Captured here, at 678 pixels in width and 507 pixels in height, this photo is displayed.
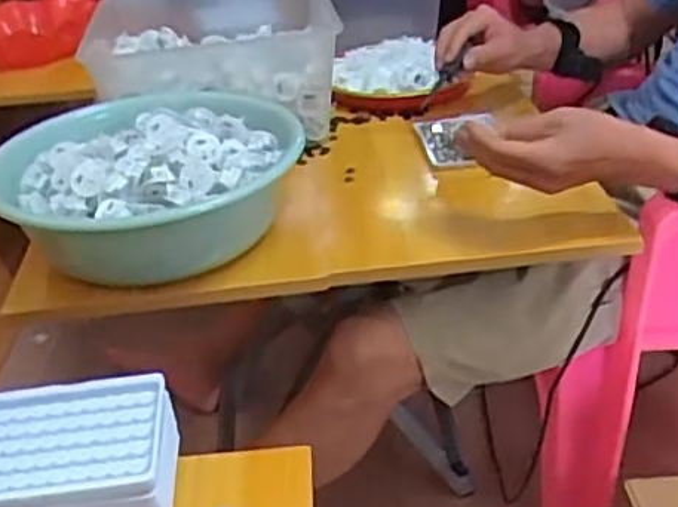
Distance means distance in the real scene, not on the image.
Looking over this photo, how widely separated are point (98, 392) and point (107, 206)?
0.238 metres

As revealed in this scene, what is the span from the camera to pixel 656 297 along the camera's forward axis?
92.4cm

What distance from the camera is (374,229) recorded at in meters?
0.900

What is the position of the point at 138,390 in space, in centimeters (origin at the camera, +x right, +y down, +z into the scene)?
(-13.4, 9.2, 57.0)

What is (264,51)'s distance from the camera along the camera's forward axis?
963 mm

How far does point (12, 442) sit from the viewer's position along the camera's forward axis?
0.534 m

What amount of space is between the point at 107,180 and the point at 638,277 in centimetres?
54.3

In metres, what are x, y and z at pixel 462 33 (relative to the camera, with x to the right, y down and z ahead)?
(0.146, -0.261, 1.019)

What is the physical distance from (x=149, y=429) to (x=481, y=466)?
2.336ft

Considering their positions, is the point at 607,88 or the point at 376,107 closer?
the point at 376,107

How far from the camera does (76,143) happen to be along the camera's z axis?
843mm

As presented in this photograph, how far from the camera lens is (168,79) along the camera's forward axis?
0.919 metres

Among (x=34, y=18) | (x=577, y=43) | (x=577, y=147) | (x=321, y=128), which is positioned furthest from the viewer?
(x=34, y=18)

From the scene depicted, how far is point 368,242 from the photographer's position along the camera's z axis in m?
0.891

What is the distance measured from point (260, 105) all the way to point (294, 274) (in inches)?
7.92

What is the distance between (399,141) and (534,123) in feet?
0.929

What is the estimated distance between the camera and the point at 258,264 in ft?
2.616

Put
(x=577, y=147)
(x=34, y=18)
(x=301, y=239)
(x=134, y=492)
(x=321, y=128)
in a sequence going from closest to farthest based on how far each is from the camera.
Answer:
(x=134, y=492) < (x=577, y=147) < (x=301, y=239) < (x=321, y=128) < (x=34, y=18)

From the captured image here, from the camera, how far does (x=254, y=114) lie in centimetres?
87.3

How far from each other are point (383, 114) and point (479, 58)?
140mm

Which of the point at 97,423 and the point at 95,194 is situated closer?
the point at 97,423

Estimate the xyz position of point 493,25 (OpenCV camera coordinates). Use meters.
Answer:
(0.188, -0.277, 1.047)
